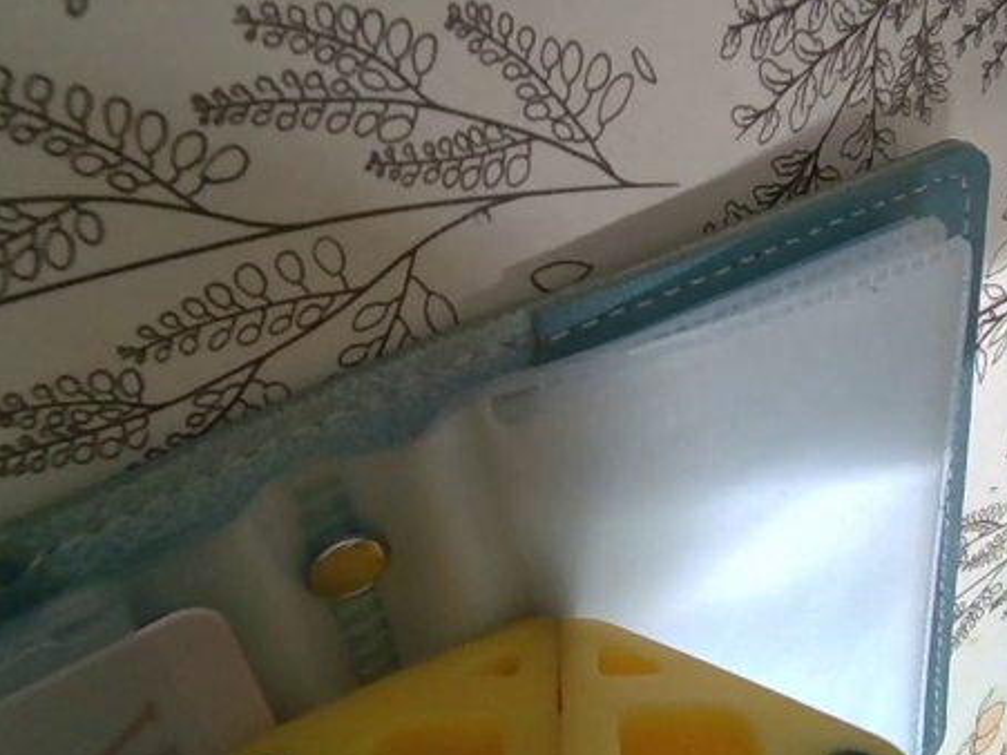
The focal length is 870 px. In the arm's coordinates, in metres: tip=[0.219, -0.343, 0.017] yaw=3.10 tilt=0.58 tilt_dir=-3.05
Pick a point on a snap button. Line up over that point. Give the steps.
Snap button: pixel (349, 570)
Spot straight below the gripper: (539, 639)
Error right in the image: about -0.021 m
Error up in the image: about 0.019 m
Image right, in the arm's axes = (cos(yaw), sin(yaw)) = (cos(3.10), sin(3.10)) = (-0.999, 0.042)
Image up, in the arm's axes = (-sin(yaw), cos(yaw)) = (-0.042, -0.999)
Move = error right * image right + error up * image up = -0.021 * (-0.999, 0.042) + 0.019 * (-0.042, -0.999) = (0.020, -0.020) m
New position = tip + move = (0.219, -0.343) + (0.020, -0.020) = (0.239, -0.363) m
Length of the move = sqrt(0.020^2 + (-0.020)^2) = 0.028 m
Lined up to begin with (within 0.02 m)? 0.028 >= 0.02, so no
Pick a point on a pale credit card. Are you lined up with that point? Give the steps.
Pale credit card: pixel (54, 729)
Spot straight below the gripper: (539, 639)
Error right in the image: about -0.046 m
Error up in the image: about 0.015 m, after correcting for the viewing angle (in raw pixels, the point is below the landing spot)
Image right, in the arm's axes = (cos(yaw), sin(yaw)) = (cos(3.10), sin(3.10)) = (-0.999, 0.042)
Image up, in the arm's axes = (-sin(yaw), cos(yaw)) = (-0.042, -0.999)
Move = error right * image right + error up * image up = -0.046 * (-0.999, 0.042) + 0.015 * (-0.042, -0.999) = (0.045, -0.017) m
New position = tip + move = (0.219, -0.343) + (0.045, -0.017) = (0.264, -0.360) m
Length of the move = sqrt(0.045^2 + (-0.017)^2) = 0.048 m
Lined up (within 0.02 m)? 0.048 >= 0.02, so no
